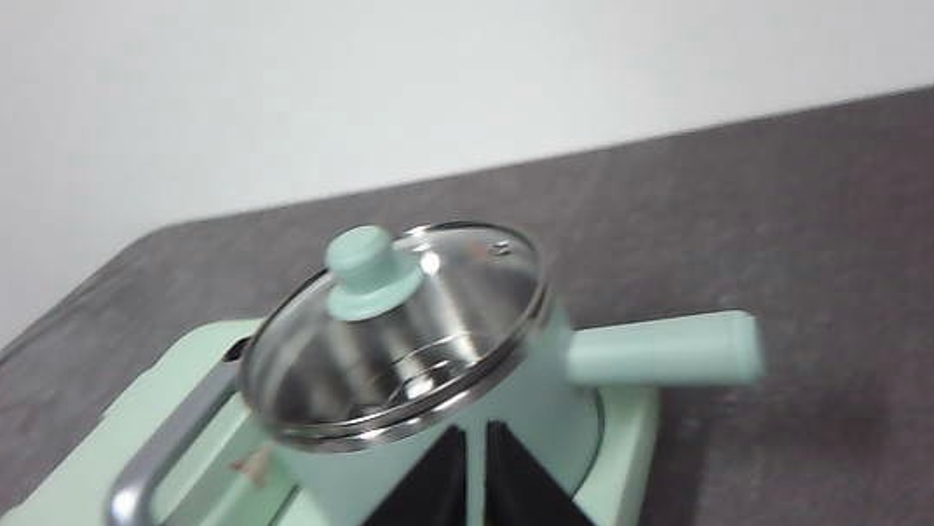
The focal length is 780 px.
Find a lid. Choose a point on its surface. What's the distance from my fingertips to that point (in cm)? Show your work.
Where the fingertips would meet: pixel (478, 450), depth ≈ 12.3 cm
Lid: pixel (410, 321), depth ≈ 36.8 cm
Forward = object depth - fingertip depth = 36.8 - 12.3 = 24.5 cm
Right of the fingertips ≈ -3.0 cm
Down from the fingertips ≈ -0.2 cm
Distance = sqrt(forward^2 + right^2 + down^2) = sqrt(24.5^2 + (-3.0)^2 + (-0.2)^2) = 24.7 cm
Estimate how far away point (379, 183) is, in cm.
94.7
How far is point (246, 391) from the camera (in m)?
0.360
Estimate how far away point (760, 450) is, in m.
0.411
